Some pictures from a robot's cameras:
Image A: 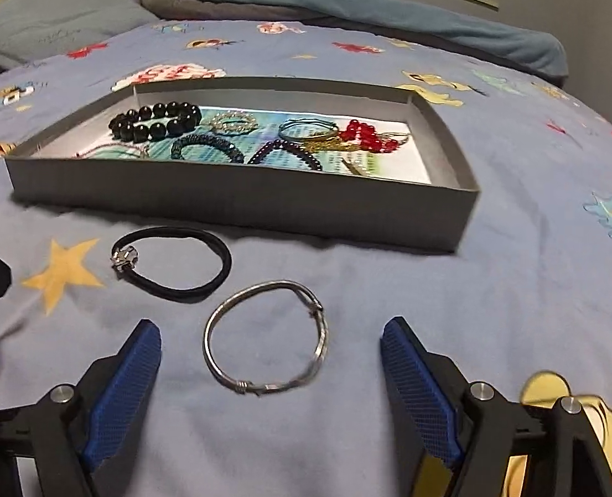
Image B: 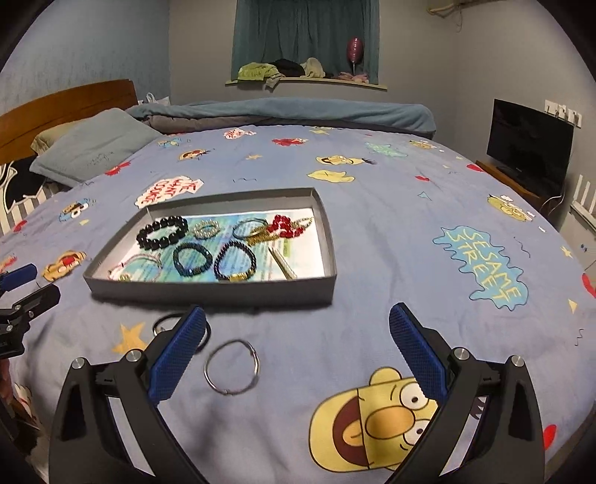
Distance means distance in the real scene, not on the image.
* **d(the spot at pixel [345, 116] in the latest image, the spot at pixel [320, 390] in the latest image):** 1.202 m
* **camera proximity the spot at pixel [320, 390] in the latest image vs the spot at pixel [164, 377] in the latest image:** The spot at pixel [164, 377] in the latest image
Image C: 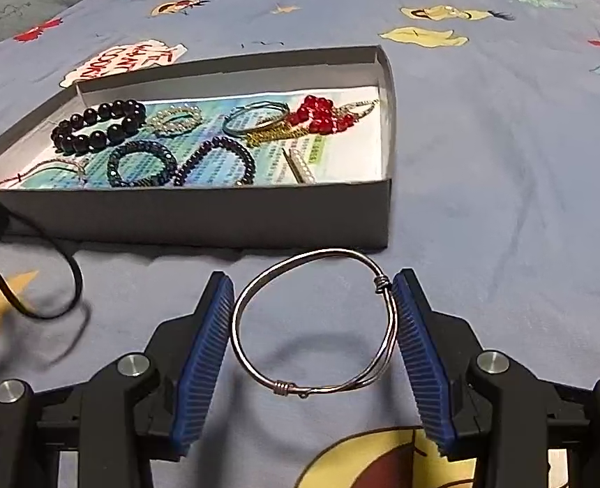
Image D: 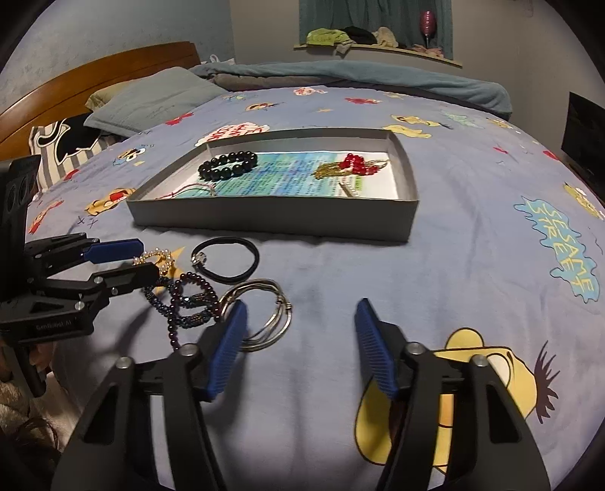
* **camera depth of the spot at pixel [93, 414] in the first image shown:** 0.059 m
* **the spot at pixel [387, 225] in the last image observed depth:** 0.153 m
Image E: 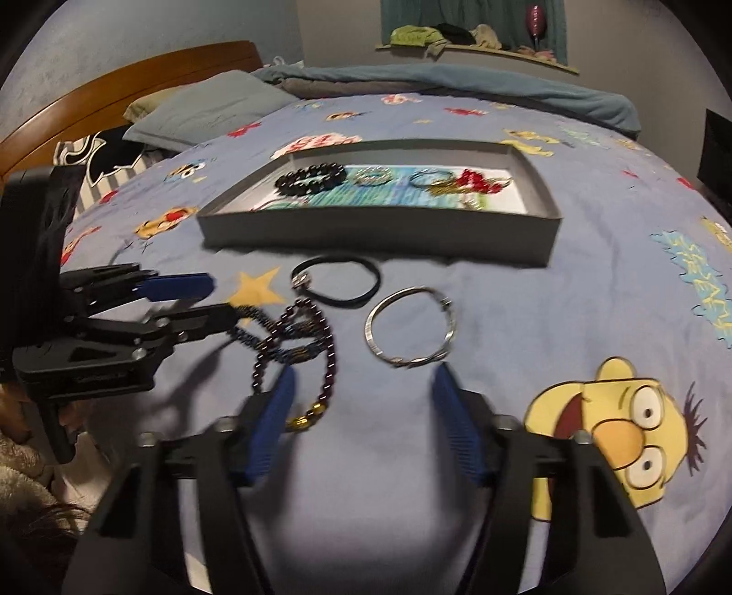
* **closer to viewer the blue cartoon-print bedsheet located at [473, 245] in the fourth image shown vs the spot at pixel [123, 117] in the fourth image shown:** The blue cartoon-print bedsheet located at [473, 245] in the fourth image shown
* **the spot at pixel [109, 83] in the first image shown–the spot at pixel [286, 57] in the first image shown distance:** 0.312 m
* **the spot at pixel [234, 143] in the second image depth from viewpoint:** 0.764 m
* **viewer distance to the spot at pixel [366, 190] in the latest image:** 0.275 m
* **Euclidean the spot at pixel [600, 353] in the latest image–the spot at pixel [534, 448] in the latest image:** 0.091 m
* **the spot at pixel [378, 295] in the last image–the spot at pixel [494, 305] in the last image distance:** 0.067 m
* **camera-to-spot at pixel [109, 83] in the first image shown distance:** 0.393 m
